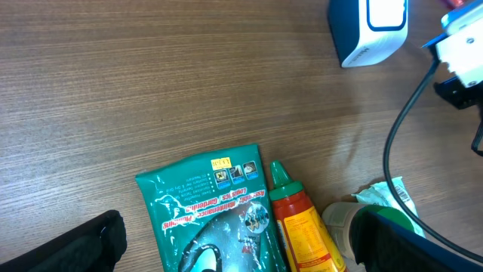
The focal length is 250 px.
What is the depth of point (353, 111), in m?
0.366
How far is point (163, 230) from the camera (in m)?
0.249
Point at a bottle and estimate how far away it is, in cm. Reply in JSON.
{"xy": [314, 256], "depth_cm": 25.3}
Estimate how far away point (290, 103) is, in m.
0.338
